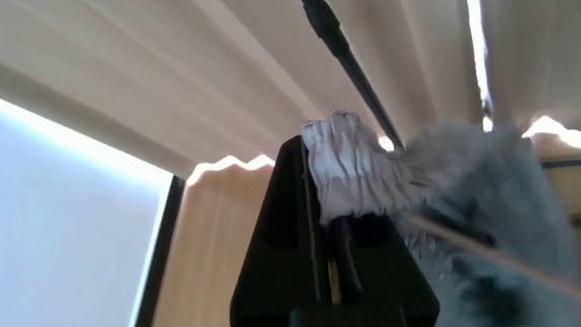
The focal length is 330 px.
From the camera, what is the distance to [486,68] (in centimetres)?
71.5

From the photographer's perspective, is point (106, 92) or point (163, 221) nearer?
point (106, 92)

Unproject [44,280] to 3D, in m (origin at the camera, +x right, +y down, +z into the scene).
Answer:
(-0.921, 0.439, 1.228)

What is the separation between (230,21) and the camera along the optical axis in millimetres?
680

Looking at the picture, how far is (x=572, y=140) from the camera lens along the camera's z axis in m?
0.906

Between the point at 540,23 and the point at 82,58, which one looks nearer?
the point at 540,23

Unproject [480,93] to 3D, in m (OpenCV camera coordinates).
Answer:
(0.455, -0.169, 0.797)

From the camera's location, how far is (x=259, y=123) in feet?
3.601

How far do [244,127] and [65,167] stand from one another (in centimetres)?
75.1

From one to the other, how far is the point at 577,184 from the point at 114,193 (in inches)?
64.39

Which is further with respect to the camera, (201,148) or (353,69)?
(201,148)

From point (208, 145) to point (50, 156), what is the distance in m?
0.591

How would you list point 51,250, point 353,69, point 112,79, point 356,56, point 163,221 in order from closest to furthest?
point 353,69, point 356,56, point 112,79, point 51,250, point 163,221

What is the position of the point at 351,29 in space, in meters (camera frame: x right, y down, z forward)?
(0.121, -0.270, 0.665)

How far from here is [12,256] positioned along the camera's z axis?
3.794 ft

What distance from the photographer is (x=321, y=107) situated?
3.085 feet

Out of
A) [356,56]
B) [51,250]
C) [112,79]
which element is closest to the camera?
[356,56]

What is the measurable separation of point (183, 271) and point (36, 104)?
0.910 m

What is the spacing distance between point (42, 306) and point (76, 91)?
824 millimetres

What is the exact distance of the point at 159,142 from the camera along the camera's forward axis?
1366mm

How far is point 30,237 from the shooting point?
1.199 m

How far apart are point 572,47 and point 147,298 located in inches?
68.22

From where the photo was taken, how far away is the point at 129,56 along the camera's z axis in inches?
32.86
